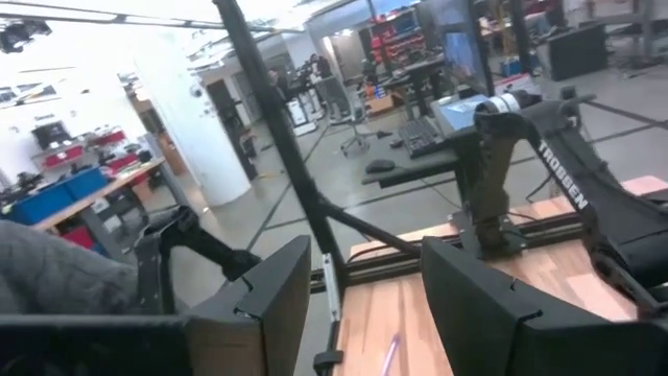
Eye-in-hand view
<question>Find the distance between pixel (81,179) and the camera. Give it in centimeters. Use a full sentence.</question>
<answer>The camera is separated from pixel (81,179) by 327.1 cm.</answer>
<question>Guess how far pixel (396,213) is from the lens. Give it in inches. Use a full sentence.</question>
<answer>Looking through the camera, pixel (396,213) is about 114.9 in away.</answer>
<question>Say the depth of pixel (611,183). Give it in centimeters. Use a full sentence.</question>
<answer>The z-distance from the camera to pixel (611,183) is 35.9 cm.</answer>
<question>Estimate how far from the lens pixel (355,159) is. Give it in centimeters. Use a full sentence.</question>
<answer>Pixel (355,159) sits 461.3 cm from the camera.</answer>
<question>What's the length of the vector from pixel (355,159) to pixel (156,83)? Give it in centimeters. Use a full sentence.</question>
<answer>The Euclidean distance from pixel (355,159) to pixel (156,83) measures 258.5 cm.</answer>
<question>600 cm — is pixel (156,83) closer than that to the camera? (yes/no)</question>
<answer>yes</answer>
